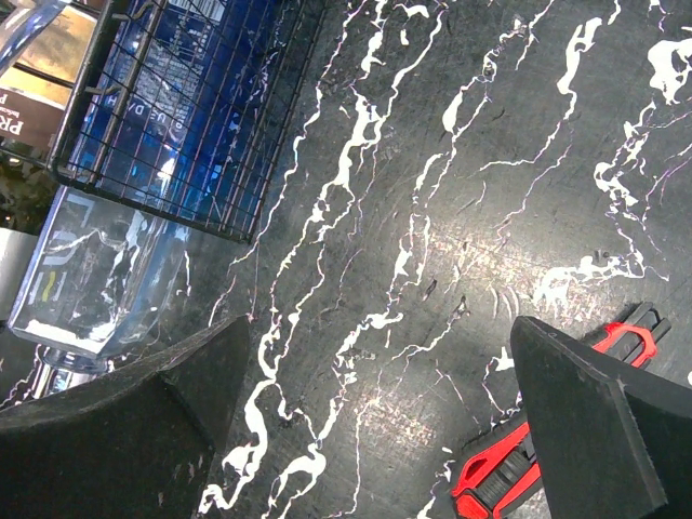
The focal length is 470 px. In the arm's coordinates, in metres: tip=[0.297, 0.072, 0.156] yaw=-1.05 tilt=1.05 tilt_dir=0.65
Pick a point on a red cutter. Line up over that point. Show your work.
Red cutter: at (497, 480)
Where the gripper would land: (427, 331)
Offset right in the image: about 0.038 m
Offset up in the image: about -0.080 m
Image right, in the arm's axes = (cos(yaw), sin(yaw)) = (cos(-1.05), sin(-1.05)) = (0.498, -0.867)
Image up, in the arm's axes = (-sin(yaw), cos(yaw)) = (0.867, 0.498)
Move = offset right * image right + offset up * image up = 0.038 * (0.498, -0.867) + (-0.080) * (0.867, 0.498) = (-0.050, -0.073) m
New position = tip + move = (0.297, 0.072) + (-0.050, -0.073) = (0.247, -0.001) m
Length of the move = sqrt((-0.050)^2 + (-0.073)^2) = 0.088 m
Lined up already (within 0.02 m)? 0.088 >= 0.02, so no
